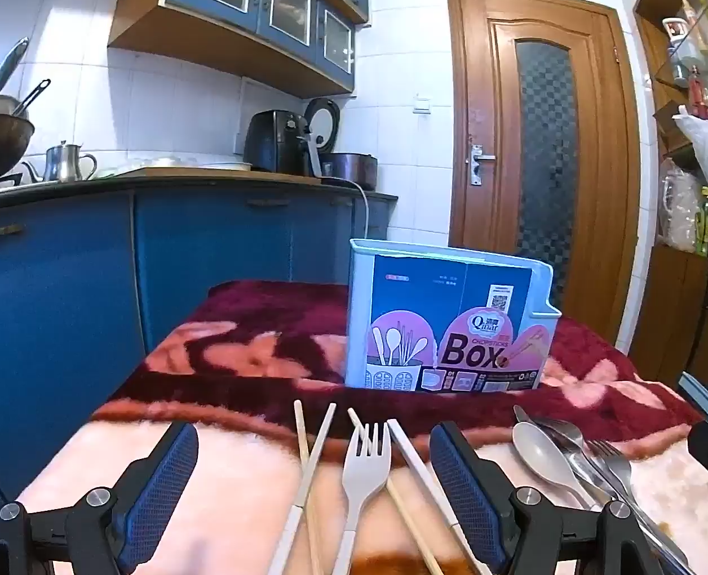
How much farther the surface at (196, 267) is than the surface at (264, 481) from the camera: 49.5 centimeters.
The actual distance between the surface at (264, 481) and the surface at (332, 138) is close to 165.4 centimeters.
When the surface at (122, 393) and the surface at (258, 250) are compared by distance to the camera, the closer is the surface at (122, 393).
Of the surface at (332, 138) and the surface at (224, 340), the more remote from the camera is the surface at (332, 138).
Measured point to point, the surface at (196, 267) and the surface at (258, 250) are 19.7 centimeters apart.
